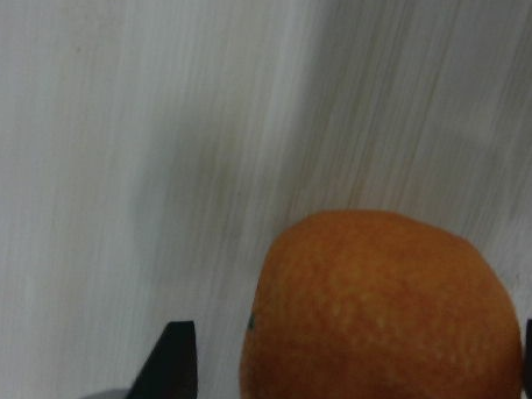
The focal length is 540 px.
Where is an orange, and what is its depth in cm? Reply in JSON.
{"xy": [384, 319], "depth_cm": 12.2}
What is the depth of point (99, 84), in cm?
15.0
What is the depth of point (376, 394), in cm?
11.6
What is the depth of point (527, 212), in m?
0.17
